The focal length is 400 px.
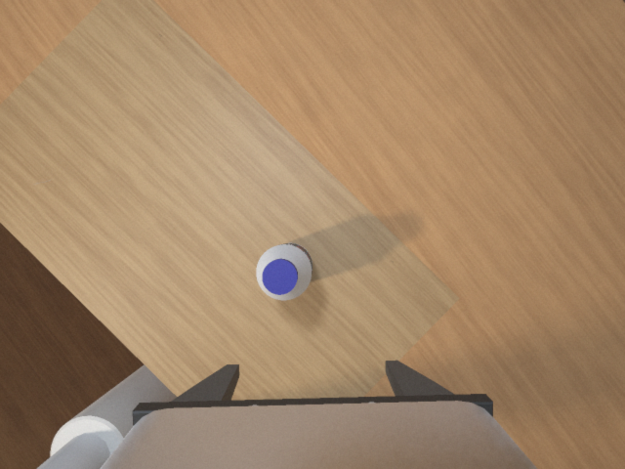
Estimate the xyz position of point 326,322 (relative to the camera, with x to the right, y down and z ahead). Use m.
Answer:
(0.017, 0.106, 0.484)

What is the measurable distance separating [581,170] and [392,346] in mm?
309

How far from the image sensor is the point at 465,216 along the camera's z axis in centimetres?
48.3

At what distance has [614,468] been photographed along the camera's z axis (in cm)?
48.0

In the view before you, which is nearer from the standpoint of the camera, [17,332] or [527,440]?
[527,440]

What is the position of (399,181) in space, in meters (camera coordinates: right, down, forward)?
(0.105, -0.064, 0.484)

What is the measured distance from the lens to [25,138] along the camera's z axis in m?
0.488

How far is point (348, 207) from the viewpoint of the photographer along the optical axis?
0.484 metres

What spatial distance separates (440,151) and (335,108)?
0.137 m

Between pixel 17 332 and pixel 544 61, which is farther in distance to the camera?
pixel 17 332

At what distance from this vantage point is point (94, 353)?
0.907 meters

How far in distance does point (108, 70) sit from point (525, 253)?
0.548 meters

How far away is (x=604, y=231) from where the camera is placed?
48.1 centimetres

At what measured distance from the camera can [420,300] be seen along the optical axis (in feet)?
1.584

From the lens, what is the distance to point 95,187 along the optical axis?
0.487 meters

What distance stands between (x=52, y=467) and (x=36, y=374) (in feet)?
1.372

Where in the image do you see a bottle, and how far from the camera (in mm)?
(284, 271), 341 mm
